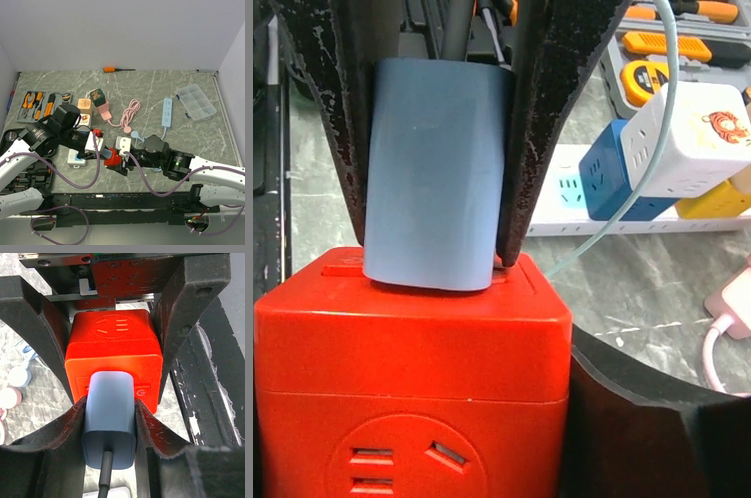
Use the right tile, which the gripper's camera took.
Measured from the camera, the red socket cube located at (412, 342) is eight centimetres away.
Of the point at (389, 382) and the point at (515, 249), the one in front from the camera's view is the point at (389, 382).
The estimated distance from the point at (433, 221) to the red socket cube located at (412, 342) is two centimetres.
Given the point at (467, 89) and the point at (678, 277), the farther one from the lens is the point at (678, 277).
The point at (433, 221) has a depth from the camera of eight centimetres.
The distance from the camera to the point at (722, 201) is thirty-nine centimetres.
